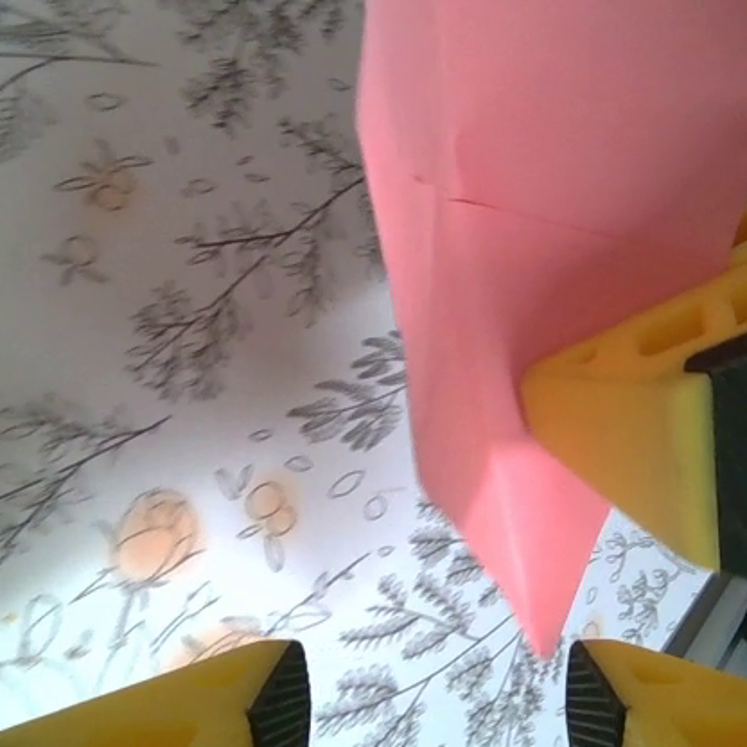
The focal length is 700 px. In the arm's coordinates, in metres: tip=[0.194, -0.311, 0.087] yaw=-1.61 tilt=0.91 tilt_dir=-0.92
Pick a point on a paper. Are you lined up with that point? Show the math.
Paper: pixel (562, 218)
Going straight down, the gripper lands at: (192, 603)
Offset right in the picture: about 0.020 m
Offset up in the picture: about 0.065 m
Picture right, in the arm's axes = (cos(yaw), sin(yaw)) = (cos(-1.61), sin(-1.61)) = (-0.039, -0.999)
Picture up, in the arm's axes = (-sin(yaw), cos(yaw)) = (0.999, -0.039)
Move = offset right * picture right + offset up * picture up = 0.020 * (-0.039, -0.999) + 0.065 * (0.999, -0.039) = (0.064, -0.023) m
Goal = tip + move = (0.194, -0.311) + (0.064, -0.023) = (0.258, -0.334) m
Distance to move = sqrt(0.064^2 + (-0.023)^2) = 0.068 m
Lined up (within 0.02 m)? 0.068 >= 0.02, so no
